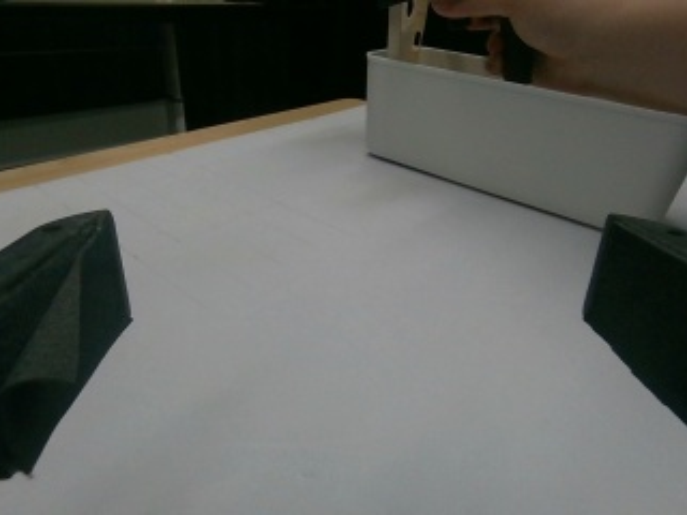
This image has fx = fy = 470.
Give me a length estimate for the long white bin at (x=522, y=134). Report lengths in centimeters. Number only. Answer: 25.8
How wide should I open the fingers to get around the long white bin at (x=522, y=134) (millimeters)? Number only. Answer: 89
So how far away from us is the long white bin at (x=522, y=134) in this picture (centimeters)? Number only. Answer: 36.3
